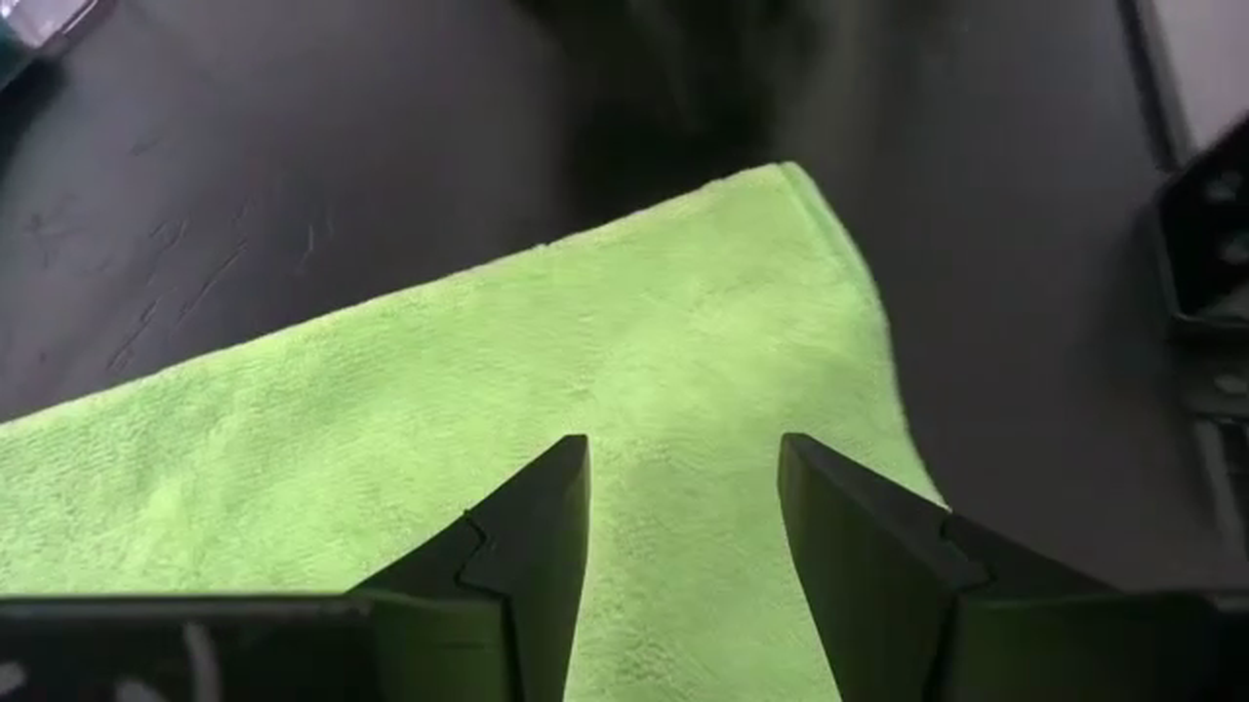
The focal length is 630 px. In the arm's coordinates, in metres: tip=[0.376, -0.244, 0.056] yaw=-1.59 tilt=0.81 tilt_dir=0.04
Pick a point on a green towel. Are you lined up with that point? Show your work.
Green towel: at (674, 334)
Spot straight below the gripper: (685, 531)
Gap right in the picture ≈ -0.001 m
Gap up in the picture ≈ 0.057 m
Picture right, in the arm's axes = (cos(yaw), sin(yaw)) = (cos(-1.59), sin(-1.59)) = (-0.019, -1.000)
Picture up, in the arm's axes = (-sin(yaw), cos(yaw)) = (1.000, -0.019)
Move = gap right * picture right + gap up * picture up = -0.001 * (-0.019, -1.000) + 0.057 * (1.000, -0.019) = (0.057, 0.000) m
Target = tip + move = (0.376, -0.244) + (0.057, 0.000) = (0.433, -0.244) m
Length of the move = sqrt(0.057^2 + 0.000^2) = 0.057 m
Lined up (within 0.02 m)? 0.057 >= 0.02, so no
